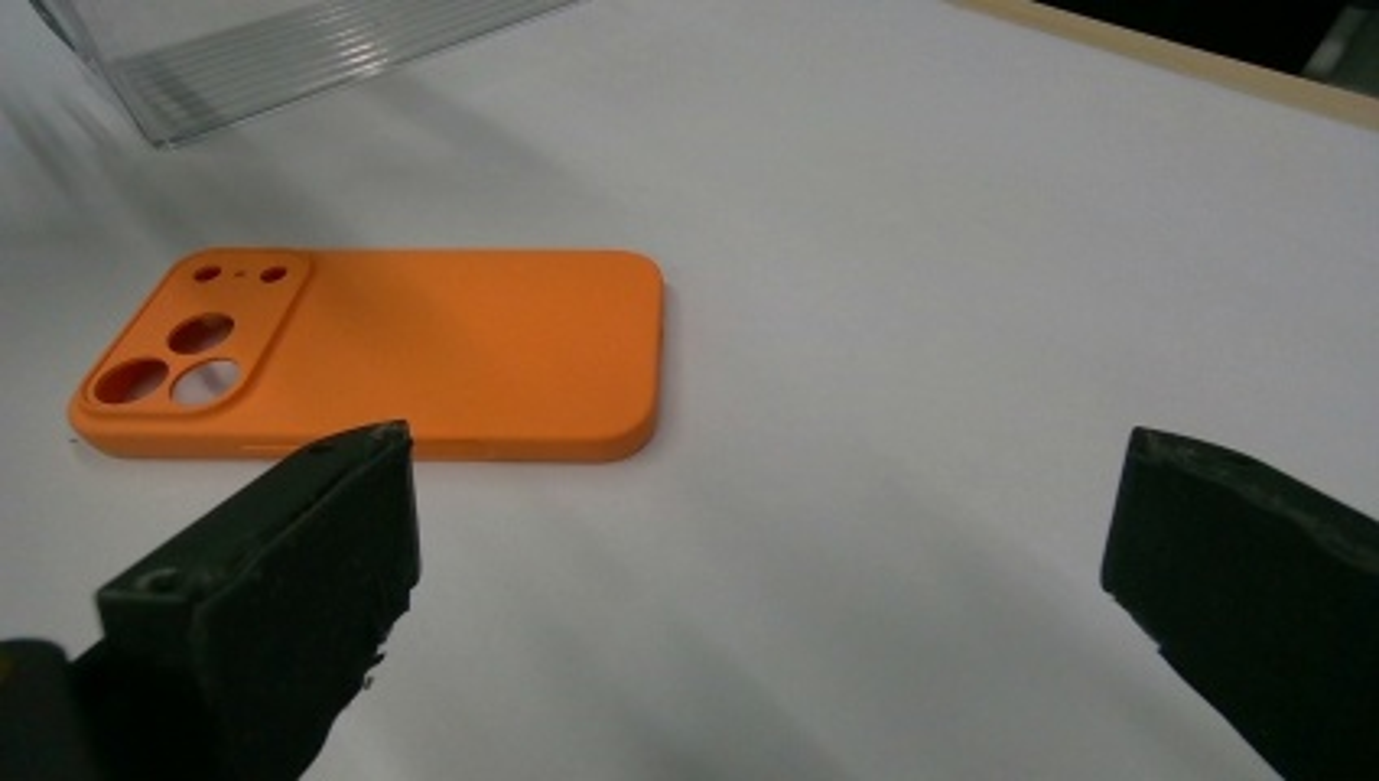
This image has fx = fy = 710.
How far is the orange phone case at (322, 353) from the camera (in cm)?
19.4
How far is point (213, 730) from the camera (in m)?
0.05
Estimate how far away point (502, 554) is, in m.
0.17
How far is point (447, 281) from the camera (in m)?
0.21
